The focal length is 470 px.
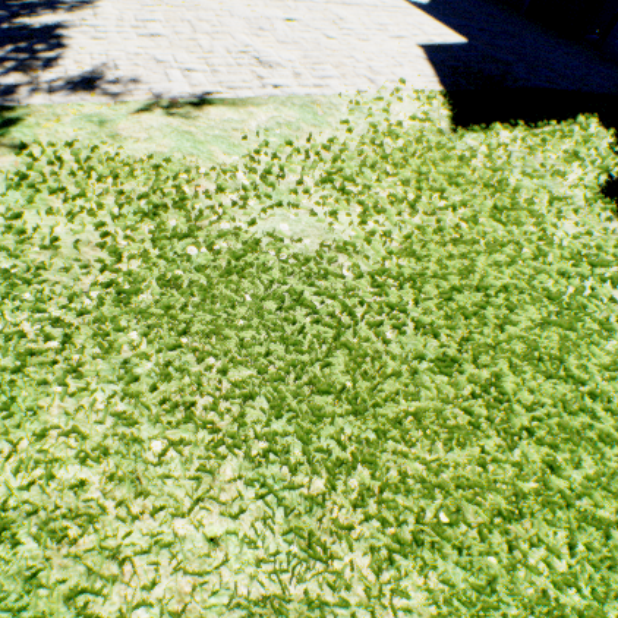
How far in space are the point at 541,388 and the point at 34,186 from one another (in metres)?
5.26

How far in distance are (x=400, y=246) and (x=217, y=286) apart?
2.07 meters

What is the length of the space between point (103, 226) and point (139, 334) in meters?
1.38

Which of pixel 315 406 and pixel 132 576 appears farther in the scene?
pixel 315 406

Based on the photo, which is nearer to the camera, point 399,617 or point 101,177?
point 399,617

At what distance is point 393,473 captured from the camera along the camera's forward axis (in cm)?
341

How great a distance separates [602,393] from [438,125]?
16.5 ft

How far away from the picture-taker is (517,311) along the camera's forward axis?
476cm

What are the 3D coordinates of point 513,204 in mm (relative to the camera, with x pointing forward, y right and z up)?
(6317, 2636, 1371)

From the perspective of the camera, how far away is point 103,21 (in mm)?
8180

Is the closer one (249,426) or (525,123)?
(249,426)

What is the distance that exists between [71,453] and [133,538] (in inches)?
29.0

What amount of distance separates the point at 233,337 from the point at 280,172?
2.73m

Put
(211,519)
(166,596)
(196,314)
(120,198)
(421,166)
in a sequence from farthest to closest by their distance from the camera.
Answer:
(421,166) → (120,198) → (196,314) → (211,519) → (166,596)

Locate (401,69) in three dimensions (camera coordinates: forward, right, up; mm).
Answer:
(8654, 1667, 4378)

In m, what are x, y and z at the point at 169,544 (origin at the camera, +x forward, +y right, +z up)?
(2.89, -0.88, -1.47)

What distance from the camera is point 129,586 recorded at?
2709 mm

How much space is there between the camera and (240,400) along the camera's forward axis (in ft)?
11.5

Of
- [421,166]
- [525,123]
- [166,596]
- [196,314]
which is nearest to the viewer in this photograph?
[166,596]

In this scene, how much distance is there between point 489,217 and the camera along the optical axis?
598 cm

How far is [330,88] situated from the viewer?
24.9 ft

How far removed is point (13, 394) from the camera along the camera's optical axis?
329cm

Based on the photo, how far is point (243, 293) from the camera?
4187 mm
